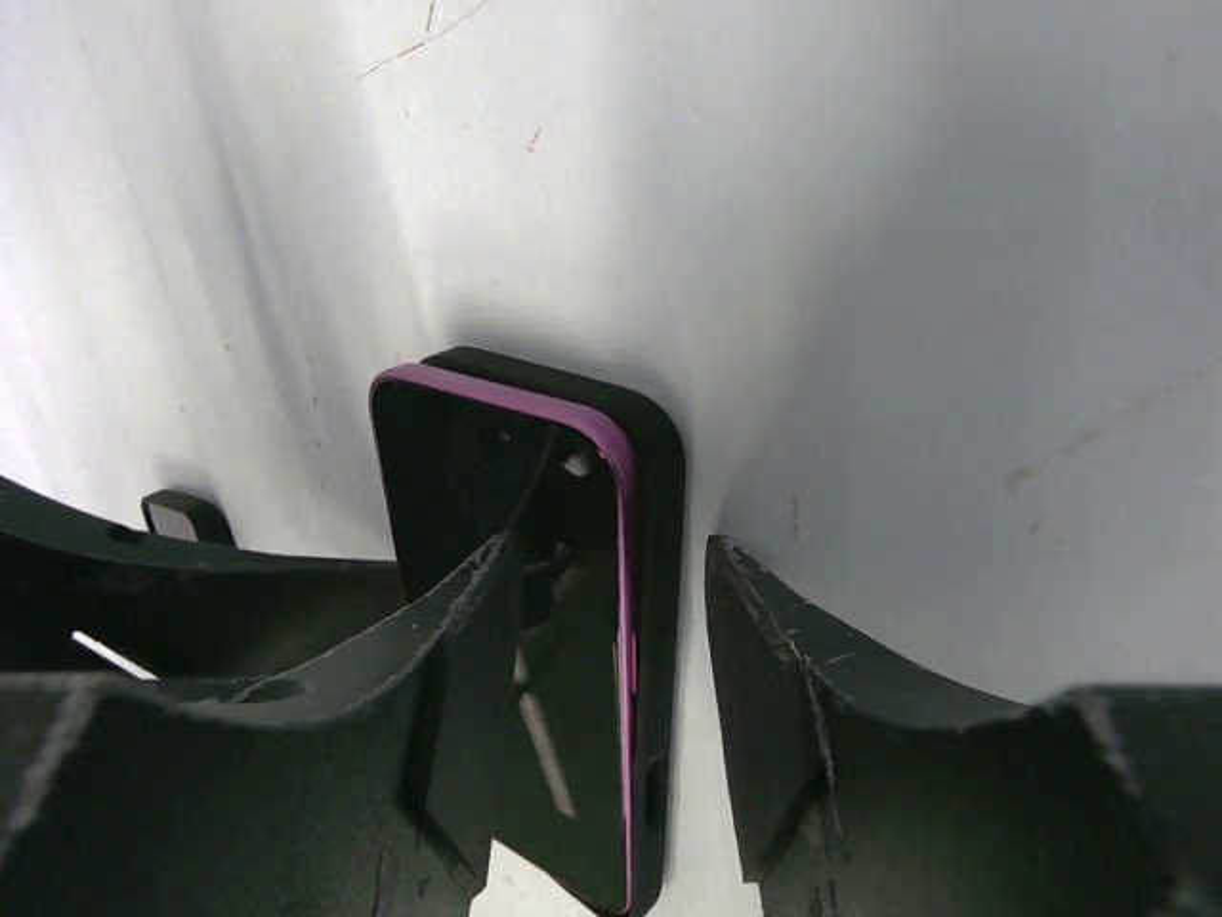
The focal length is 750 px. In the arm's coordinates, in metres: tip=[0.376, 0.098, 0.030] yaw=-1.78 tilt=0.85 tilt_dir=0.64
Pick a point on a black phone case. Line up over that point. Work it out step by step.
Black phone case: at (646, 425)
Going straight down, the gripper lands at: (613, 547)
Offset right in the picture: about 0.006 m
Offset up in the picture: about 0.027 m
Picture right, in the arm's axes = (cos(yaw), sin(yaw)) = (cos(-1.78), sin(-1.78)) = (-0.208, -0.978)
Picture up, in the arm's axes = (-sin(yaw), cos(yaw)) = (0.978, -0.208)
Move = offset right * picture right + offset up * picture up = 0.006 * (-0.208, -0.978) + 0.027 * (0.978, -0.208) = (0.025, -0.011) m
Goal = tip + move = (0.376, 0.098) + (0.025, -0.011) = (0.401, 0.087) m
Distance to move = sqrt(0.025^2 + (-0.011)^2) = 0.027 m
Lined up before moving (within 0.02 m)? 0.027 >= 0.02, so no
